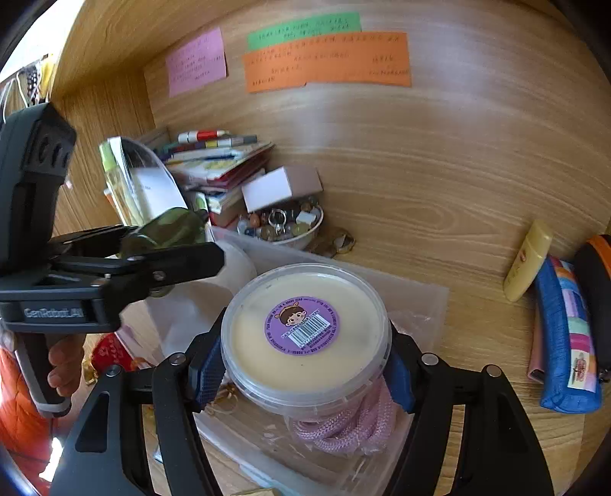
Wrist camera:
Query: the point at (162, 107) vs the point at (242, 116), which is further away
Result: the point at (162, 107)
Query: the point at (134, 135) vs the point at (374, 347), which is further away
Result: the point at (134, 135)
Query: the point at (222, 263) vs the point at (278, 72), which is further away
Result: the point at (278, 72)
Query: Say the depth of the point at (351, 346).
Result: approximately 0.078 meters
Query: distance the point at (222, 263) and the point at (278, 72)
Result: approximately 0.251 meters
